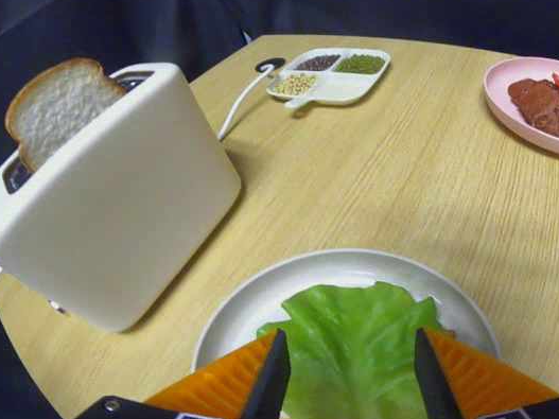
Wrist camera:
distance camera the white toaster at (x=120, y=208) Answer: About 9.2 in.
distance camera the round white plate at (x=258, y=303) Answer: About 9.7 in.
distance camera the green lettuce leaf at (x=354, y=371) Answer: About 6.9 in.
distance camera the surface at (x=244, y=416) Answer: About 3.3 in.
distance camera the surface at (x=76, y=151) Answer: About 7.7 in.
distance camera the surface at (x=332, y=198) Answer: About 12.5 in.
